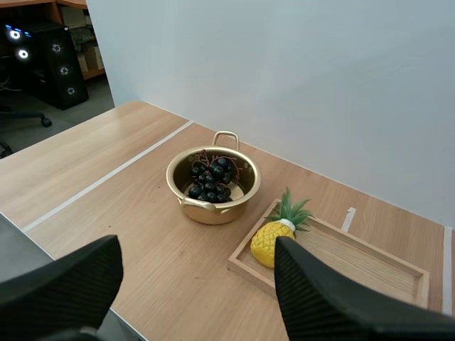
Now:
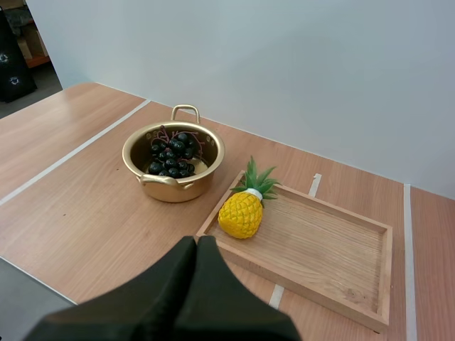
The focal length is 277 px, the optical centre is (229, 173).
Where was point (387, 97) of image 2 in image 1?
[431, 138]
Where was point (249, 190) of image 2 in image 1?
[282, 220]
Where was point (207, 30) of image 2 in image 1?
[253, 62]
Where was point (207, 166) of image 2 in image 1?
[244, 192]
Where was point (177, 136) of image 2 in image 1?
[217, 160]
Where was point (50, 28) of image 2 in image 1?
[111, 53]
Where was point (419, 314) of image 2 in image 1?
out of view
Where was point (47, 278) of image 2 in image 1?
hidden
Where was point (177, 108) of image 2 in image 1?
[219, 134]
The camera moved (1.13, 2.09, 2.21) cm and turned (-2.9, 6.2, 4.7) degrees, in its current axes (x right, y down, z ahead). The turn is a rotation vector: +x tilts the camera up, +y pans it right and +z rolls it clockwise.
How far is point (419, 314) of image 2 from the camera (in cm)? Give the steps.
In image 1: out of view, so can't triangulate
Estimated depth: about 35.4 cm
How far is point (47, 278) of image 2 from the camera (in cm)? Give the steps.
In image 1: hidden, so can't triangulate
Estimated depth: about 35.6 cm
